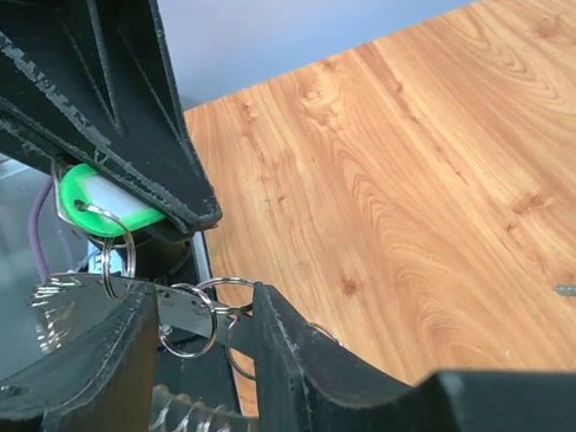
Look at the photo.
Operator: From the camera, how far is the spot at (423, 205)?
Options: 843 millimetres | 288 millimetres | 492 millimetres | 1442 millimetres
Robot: 492 millimetres
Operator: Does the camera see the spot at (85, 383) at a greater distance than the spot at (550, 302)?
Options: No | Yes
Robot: No
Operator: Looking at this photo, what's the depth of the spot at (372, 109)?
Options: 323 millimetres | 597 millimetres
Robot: 597 millimetres
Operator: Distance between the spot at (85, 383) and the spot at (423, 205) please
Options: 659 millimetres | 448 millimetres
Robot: 448 millimetres
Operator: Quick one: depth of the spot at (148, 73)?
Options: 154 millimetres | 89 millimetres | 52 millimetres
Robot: 154 millimetres
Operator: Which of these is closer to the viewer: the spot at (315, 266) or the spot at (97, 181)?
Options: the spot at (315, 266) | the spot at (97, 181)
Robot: the spot at (97, 181)
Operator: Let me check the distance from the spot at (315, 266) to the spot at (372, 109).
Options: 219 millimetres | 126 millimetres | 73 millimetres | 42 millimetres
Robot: 219 millimetres
